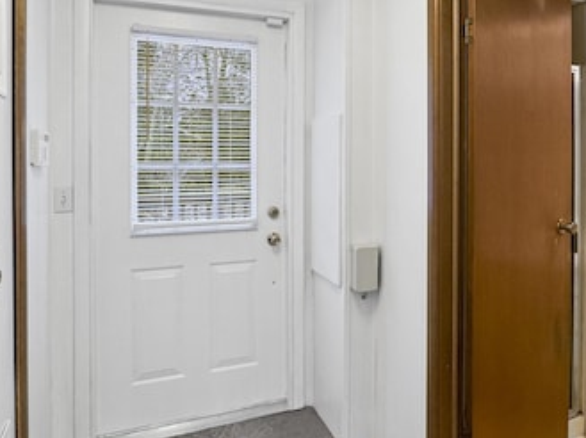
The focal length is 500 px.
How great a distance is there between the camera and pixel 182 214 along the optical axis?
2495 millimetres

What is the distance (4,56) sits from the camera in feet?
5.01

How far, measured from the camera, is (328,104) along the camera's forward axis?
231cm

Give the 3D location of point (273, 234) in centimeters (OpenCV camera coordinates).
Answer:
(-8, 7, 261)

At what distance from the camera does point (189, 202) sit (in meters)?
2.50

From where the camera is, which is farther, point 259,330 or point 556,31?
point 259,330

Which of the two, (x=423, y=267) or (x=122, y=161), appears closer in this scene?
(x=423, y=267)

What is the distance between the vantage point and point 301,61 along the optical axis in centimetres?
246

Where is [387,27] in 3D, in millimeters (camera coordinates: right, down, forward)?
(406, -816, 2001)

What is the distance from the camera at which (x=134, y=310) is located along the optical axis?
248 centimetres

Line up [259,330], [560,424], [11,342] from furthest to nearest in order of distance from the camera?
1. [259,330]
2. [560,424]
3. [11,342]

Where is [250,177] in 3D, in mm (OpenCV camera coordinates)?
(-199, -223, 2553)

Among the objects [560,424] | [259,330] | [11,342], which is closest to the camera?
[11,342]

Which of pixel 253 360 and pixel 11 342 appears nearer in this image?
pixel 11 342

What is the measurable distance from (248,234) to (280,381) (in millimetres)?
789

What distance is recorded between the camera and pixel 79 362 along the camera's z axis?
7.82ft

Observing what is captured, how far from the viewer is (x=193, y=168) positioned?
2.48 m

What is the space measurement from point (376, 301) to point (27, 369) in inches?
51.0

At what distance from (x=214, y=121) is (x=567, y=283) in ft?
5.84

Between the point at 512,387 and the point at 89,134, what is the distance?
6.76ft

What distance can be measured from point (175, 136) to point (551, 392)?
2.03 m

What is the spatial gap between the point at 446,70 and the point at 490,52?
0.19 metres

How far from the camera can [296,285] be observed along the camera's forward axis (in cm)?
262
